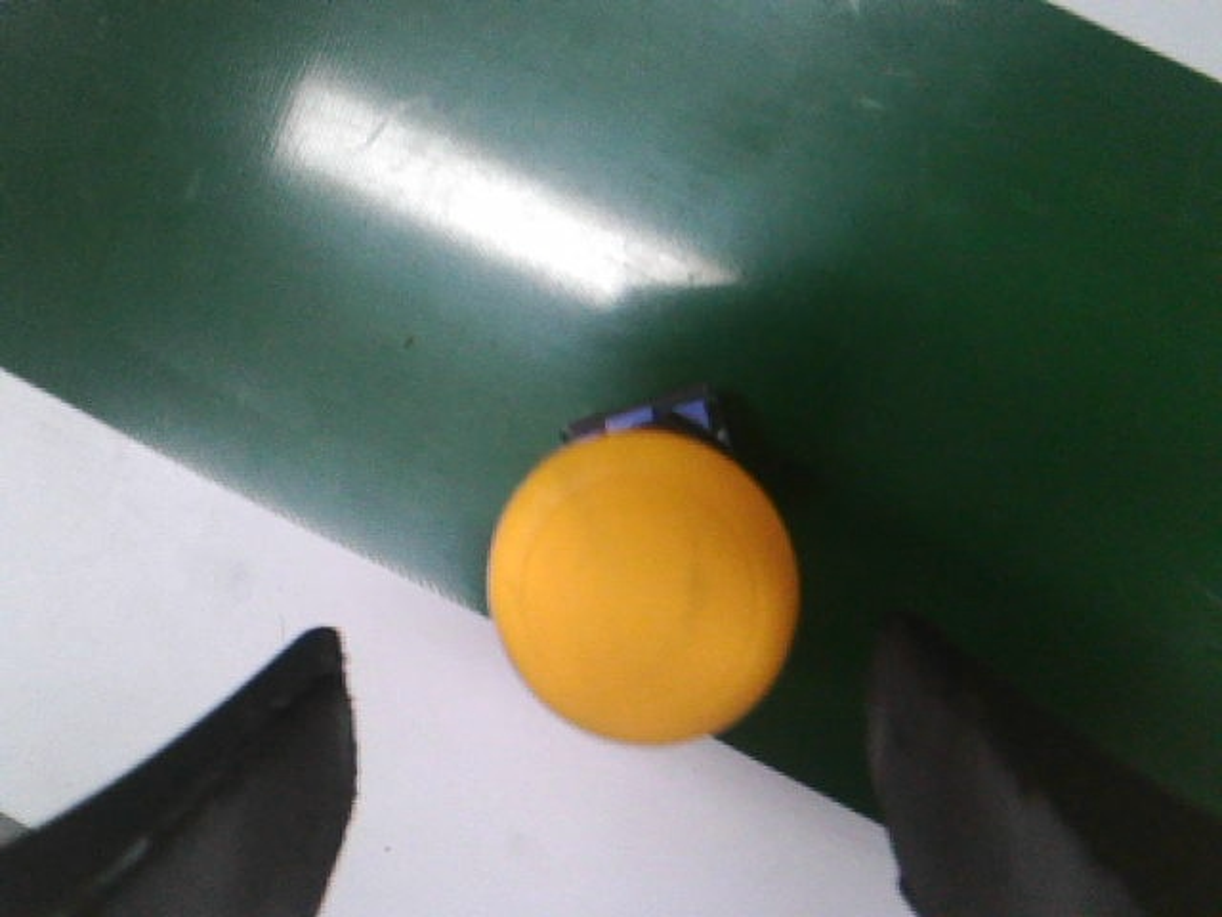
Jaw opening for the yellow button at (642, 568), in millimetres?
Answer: 42 millimetres
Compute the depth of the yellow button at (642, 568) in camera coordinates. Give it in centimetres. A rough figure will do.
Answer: 12 centimetres
